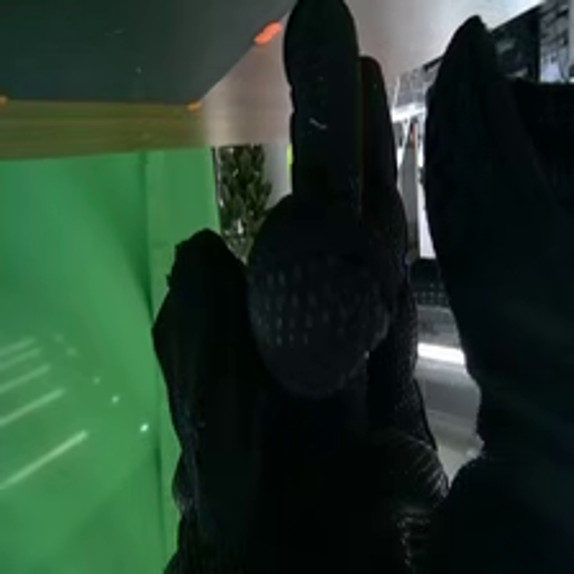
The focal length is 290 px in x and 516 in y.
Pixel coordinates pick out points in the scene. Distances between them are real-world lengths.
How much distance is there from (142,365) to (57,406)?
28.2 cm

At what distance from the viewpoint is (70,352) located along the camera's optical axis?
0.983m

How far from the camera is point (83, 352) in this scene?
1013mm

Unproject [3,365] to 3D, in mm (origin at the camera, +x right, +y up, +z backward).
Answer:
(-855, -135, -860)

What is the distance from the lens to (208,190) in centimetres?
140.2

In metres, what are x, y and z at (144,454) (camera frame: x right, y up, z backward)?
(-0.606, -0.399, -1.201)

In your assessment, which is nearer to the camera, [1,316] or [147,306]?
[1,316]

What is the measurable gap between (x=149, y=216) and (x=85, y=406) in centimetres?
46.0

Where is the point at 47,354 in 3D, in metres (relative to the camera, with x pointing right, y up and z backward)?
(-0.791, -0.129, -0.935)

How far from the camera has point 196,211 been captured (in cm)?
134.5

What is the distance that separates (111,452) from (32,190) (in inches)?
22.56

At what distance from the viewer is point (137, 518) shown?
1.184m

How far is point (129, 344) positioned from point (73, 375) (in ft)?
0.624

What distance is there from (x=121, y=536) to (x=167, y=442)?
25.4 centimetres

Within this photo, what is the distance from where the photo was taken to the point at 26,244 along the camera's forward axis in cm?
89.4

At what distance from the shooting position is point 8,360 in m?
0.869

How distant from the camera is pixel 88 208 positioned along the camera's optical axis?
40.20 inches

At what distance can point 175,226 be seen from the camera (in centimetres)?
126.8

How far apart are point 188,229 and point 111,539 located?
75.8 cm
